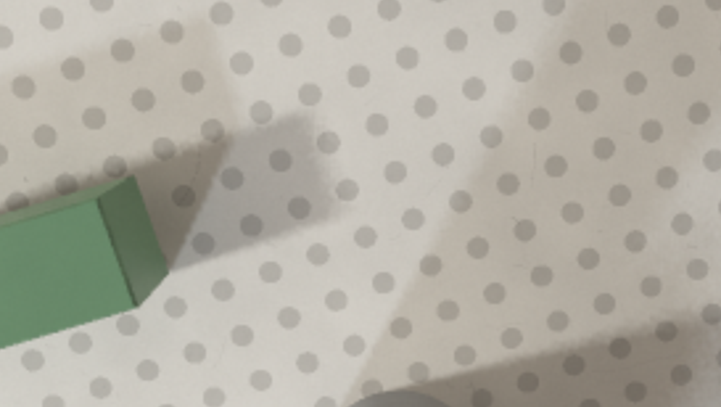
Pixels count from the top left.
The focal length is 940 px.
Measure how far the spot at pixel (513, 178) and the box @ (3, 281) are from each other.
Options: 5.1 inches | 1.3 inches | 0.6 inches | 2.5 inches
5.1 inches
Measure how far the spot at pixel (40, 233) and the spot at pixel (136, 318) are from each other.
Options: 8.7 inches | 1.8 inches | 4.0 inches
1.8 inches
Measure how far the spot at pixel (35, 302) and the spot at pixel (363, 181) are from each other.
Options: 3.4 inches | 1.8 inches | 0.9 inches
3.4 inches
